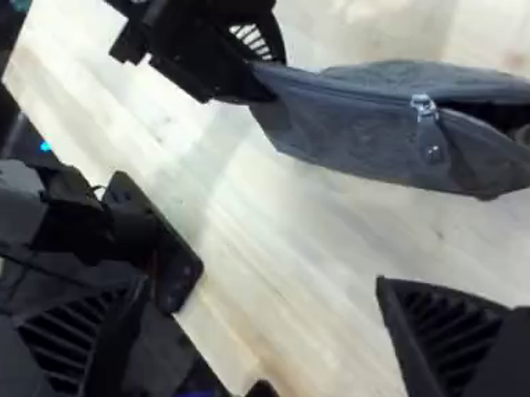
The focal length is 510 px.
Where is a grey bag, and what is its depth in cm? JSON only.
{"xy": [428, 125], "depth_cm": 30.0}
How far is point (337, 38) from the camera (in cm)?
45.4
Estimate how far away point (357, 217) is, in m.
0.424
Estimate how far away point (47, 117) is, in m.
0.787
